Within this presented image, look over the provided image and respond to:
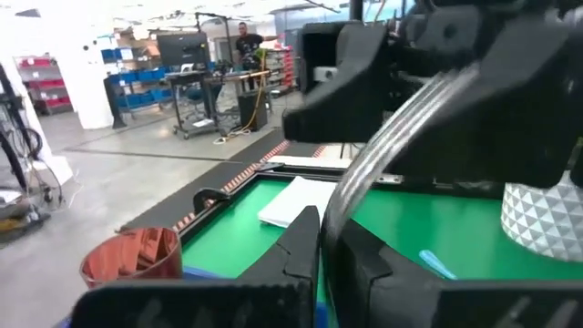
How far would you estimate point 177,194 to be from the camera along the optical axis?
2968 mm

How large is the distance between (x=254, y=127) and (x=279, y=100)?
142.7 centimetres

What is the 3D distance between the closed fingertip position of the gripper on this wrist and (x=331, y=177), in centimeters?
63.8

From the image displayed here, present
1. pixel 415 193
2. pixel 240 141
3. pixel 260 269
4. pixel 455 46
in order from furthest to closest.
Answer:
pixel 240 141
pixel 415 193
pixel 455 46
pixel 260 269

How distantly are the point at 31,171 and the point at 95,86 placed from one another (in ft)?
10.156

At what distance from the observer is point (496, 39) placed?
0.111 m

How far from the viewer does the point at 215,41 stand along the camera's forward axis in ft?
18.635

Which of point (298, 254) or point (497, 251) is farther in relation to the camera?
point (497, 251)

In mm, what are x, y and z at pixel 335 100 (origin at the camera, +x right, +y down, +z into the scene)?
(18, -29, 130)

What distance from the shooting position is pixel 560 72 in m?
0.093

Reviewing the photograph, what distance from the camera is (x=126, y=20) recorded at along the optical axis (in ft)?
17.634

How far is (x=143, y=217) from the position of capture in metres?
2.584

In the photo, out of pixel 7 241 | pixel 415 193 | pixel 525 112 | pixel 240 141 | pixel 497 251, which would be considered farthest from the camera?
pixel 240 141

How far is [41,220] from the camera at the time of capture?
2.662 meters

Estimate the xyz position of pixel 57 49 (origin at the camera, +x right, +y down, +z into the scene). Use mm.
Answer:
(-3972, -1979, 4902)

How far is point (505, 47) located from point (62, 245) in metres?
2.940

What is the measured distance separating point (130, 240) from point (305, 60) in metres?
0.307

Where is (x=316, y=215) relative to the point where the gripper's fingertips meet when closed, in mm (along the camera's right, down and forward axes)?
(-3, -3, -13)

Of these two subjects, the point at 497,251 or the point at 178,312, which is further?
the point at 497,251

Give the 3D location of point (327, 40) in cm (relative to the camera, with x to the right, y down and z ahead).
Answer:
(1.9, -7.4, 17.1)

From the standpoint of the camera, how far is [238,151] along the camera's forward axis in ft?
13.293

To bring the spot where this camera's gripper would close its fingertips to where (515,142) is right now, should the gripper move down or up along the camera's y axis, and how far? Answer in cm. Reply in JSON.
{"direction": "up", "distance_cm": 2.7}

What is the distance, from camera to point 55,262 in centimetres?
206.4

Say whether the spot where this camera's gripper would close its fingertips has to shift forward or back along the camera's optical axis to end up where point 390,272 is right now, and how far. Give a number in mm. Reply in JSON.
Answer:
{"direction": "back", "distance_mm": 50}

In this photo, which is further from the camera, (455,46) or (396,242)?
(396,242)

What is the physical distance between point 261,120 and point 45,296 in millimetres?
3873

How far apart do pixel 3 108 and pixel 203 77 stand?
2.716 meters
